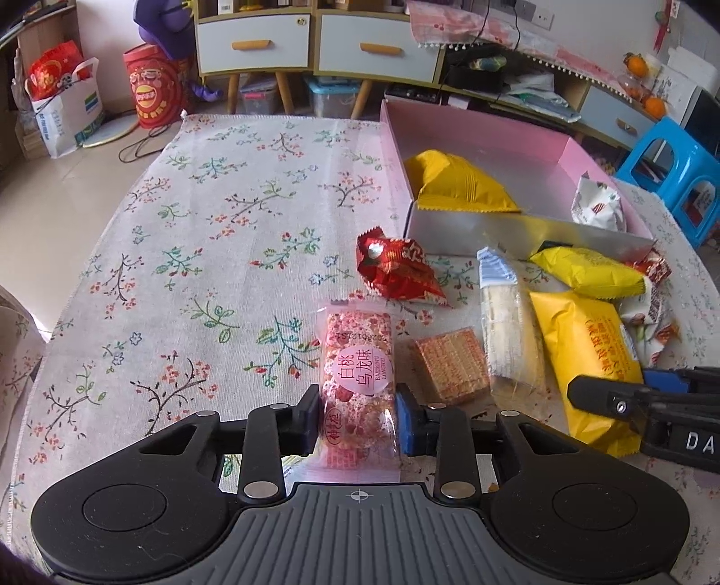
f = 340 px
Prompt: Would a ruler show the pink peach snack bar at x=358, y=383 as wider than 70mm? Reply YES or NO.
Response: NO

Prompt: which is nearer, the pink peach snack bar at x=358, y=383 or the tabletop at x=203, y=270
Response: the pink peach snack bar

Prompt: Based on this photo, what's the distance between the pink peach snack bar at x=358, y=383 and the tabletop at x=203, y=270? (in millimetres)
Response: 146mm

